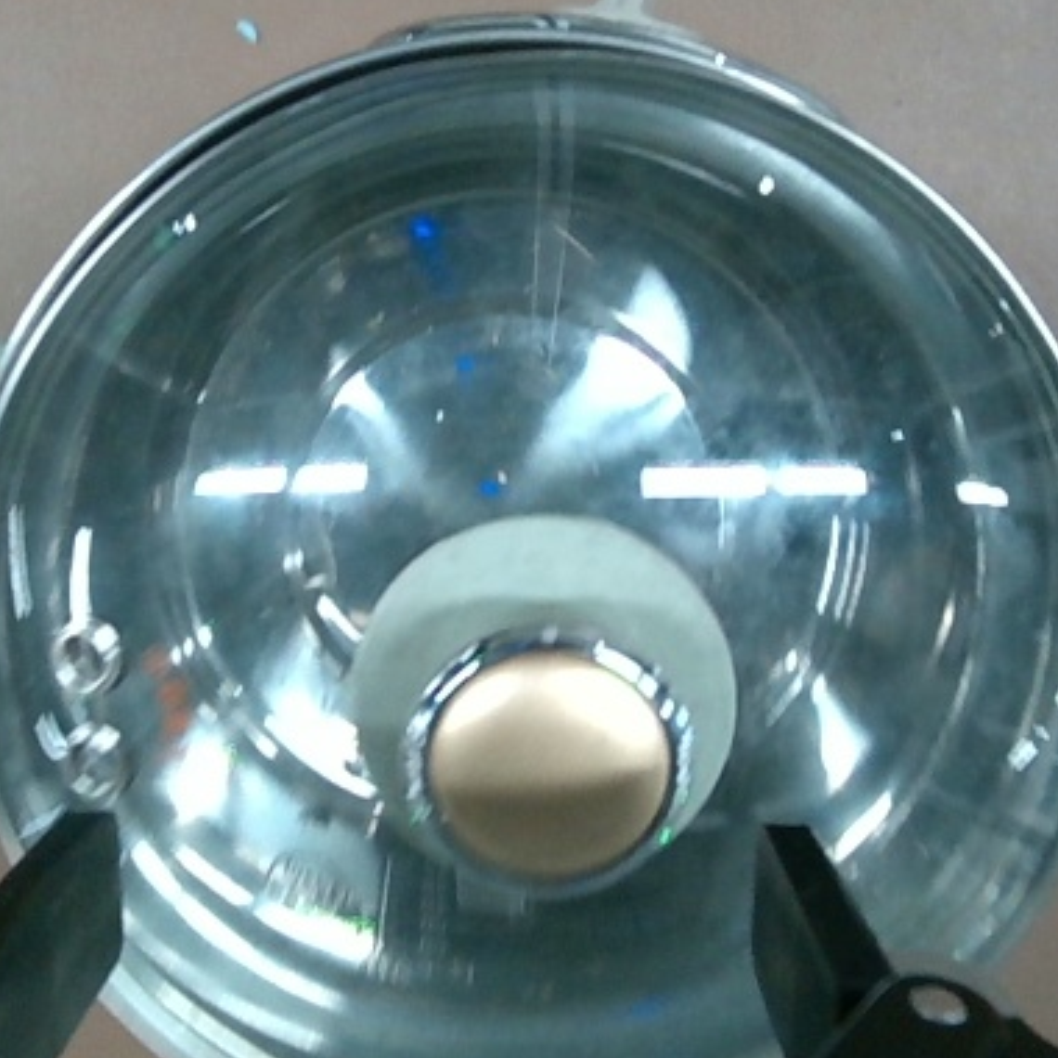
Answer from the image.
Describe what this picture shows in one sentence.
A gripper's two black fingers are positioned above a round, clear glass lid with a gold-topped knob, resting over a shiny metallic interior on a brownish surface.
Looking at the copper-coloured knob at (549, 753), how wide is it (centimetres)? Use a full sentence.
In reality, the copper-coloured knob at (549, 753) is 3.8 cm wide.
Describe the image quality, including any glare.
Slightly soft, with bright reflections and glare.
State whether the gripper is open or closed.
The gripper is open, with its two fingers spread wide apart.
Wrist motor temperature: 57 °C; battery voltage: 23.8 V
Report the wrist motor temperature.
57 °C
